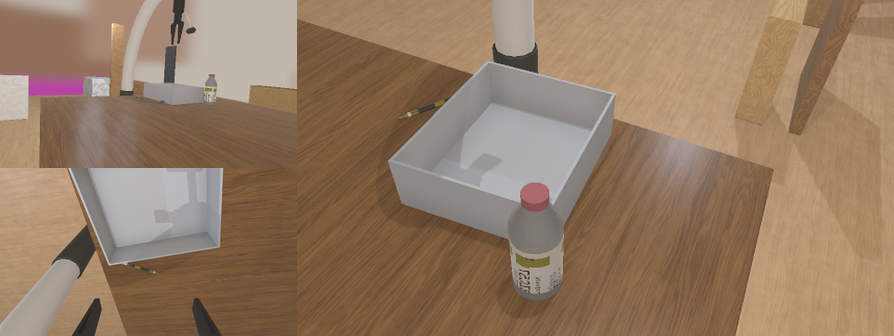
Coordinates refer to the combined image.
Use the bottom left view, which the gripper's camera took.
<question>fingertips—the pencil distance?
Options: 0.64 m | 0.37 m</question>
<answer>0.37 m</answer>
